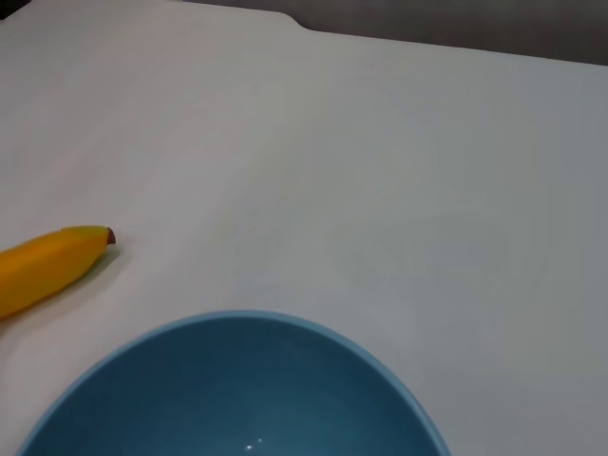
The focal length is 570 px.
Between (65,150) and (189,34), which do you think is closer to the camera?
(65,150)

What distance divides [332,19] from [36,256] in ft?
1.25

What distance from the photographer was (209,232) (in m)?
0.39

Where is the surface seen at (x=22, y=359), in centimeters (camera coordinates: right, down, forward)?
(-17.1, 7.7, 34.5)

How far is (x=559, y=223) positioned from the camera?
33.9 cm

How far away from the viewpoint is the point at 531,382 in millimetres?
275

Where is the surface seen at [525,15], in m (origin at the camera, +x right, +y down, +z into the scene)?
(0.181, -0.180, 0.488)

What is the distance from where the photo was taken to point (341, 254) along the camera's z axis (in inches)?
13.96

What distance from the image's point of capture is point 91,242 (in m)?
0.36

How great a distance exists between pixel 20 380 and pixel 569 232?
327 millimetres

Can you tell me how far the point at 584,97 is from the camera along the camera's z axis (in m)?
0.41

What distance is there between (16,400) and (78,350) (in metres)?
0.04

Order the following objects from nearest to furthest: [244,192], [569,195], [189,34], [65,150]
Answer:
[569,195]
[244,192]
[65,150]
[189,34]

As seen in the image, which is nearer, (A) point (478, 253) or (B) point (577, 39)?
(A) point (478, 253)

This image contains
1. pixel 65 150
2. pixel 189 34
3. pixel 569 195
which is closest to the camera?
pixel 569 195

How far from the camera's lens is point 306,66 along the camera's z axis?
52.0 cm

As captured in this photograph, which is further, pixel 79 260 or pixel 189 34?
pixel 189 34

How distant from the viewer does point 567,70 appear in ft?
1.45

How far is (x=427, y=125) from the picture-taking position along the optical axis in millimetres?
427

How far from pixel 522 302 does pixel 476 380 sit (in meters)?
0.05

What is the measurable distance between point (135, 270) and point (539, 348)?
24.8 cm

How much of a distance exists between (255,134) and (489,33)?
231 millimetres

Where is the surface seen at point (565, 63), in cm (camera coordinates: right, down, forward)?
(19.8, -12.9, 45.0)
